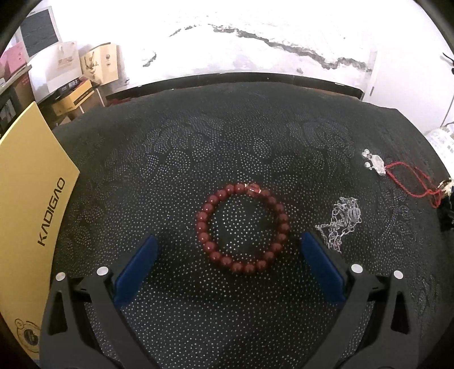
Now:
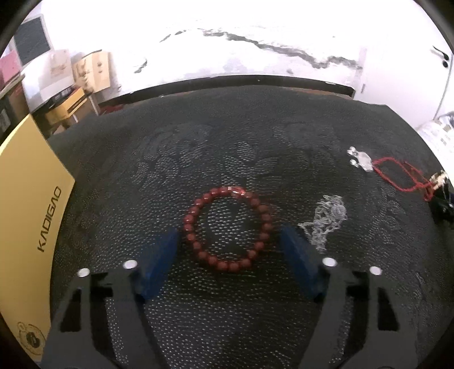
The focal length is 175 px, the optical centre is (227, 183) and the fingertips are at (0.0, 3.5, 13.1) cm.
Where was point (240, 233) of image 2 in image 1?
[256, 233]
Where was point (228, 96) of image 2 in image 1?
[238, 92]
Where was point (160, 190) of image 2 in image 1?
[171, 185]
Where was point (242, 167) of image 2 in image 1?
[258, 164]
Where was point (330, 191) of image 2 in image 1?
[345, 193]
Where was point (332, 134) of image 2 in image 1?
[347, 135]
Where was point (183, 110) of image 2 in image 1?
[192, 105]
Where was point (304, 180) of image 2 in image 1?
[320, 181]
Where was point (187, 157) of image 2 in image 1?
[200, 151]
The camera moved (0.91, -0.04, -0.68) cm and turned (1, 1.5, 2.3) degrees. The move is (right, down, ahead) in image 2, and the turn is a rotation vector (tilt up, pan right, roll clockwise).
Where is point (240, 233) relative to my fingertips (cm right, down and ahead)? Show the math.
Match in image 1: (256, 233)
Lens distortion: too large to triangulate
Estimated depth: about 12.3 cm
Right of the camera = (x - centre x) * depth / focal length = (240 - 227) * 12.3 / 175 = 0.9 cm
Down from the camera = (y - centre y) * depth / focal length = (233 - 183) * 12.3 / 175 = 3.5 cm
Offset = (right, down, depth) - fingertips = (0.9, 3.5, 12.3) - (0.0, 3.5, 13.1) = (0.9, 0.0, -0.8) cm
Is that point where the fingertips would close? yes
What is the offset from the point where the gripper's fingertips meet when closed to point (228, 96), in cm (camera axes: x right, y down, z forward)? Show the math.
Match in image 1: (238, 92)
Lens distortion: too large to triangulate
Estimated depth: about 25.3 cm
Right of the camera: about 0.1 cm
Down from the camera: about -13.8 cm
Offset = (right, down, depth) - fingertips = (0.1, -13.8, 25.3) - (0.0, 3.5, 13.1) = (0.1, -17.3, 12.2) cm
Is that point where the fingertips would close? no
